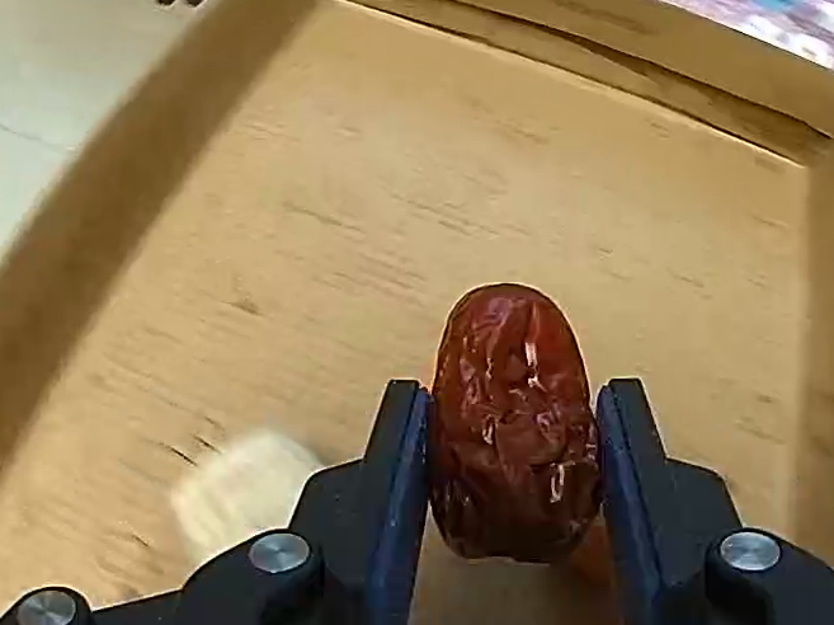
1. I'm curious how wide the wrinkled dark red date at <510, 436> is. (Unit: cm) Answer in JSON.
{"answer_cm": 2.3}
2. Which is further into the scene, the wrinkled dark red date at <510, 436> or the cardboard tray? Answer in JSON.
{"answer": "cardboard tray"}
